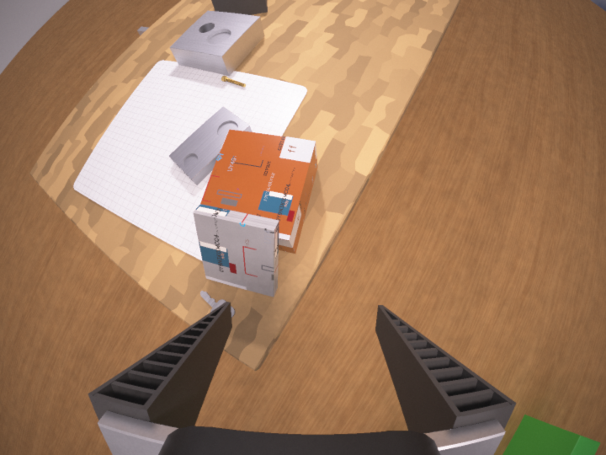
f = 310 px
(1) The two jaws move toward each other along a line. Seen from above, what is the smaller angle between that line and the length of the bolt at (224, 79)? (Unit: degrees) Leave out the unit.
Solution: 30
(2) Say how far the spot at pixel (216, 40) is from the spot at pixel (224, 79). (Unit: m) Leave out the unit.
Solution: 0.08
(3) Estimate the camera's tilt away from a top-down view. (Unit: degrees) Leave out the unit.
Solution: 18
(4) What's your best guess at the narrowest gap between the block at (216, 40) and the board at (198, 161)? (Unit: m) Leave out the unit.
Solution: 0.08
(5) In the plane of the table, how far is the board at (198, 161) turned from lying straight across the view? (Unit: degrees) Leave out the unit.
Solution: 47
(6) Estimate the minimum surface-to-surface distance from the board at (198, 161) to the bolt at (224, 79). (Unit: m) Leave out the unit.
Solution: 0.05
